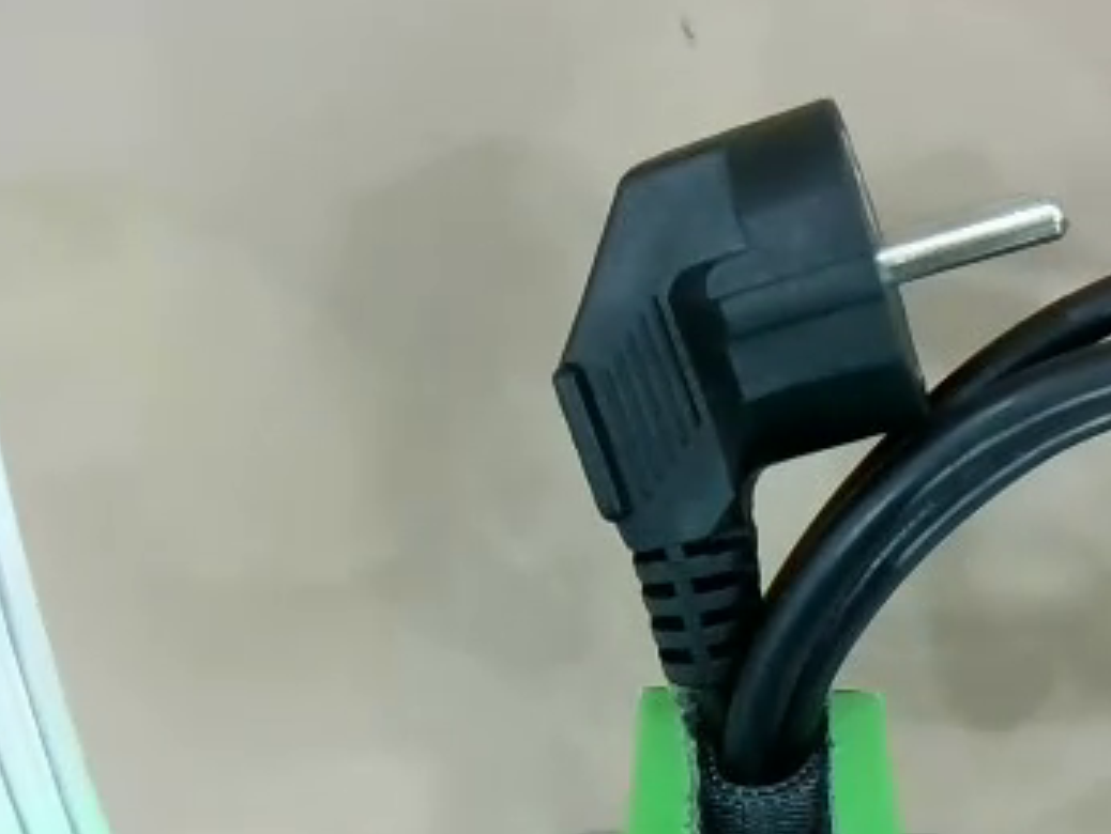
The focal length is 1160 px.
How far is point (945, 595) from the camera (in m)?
0.209
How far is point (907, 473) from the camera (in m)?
0.124
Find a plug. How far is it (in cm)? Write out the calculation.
Location: (740, 344)
Endpoints: (599, 248), (857, 439)
Span in the image = √((857 - 599)² + (439 - 248)²) = 321 px
Real span ≈ 3.4 cm
Distance from the camera = focal length × real span / span in the image = 1160 × 3.4 / 321 = 12.3 cm
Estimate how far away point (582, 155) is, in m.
0.178
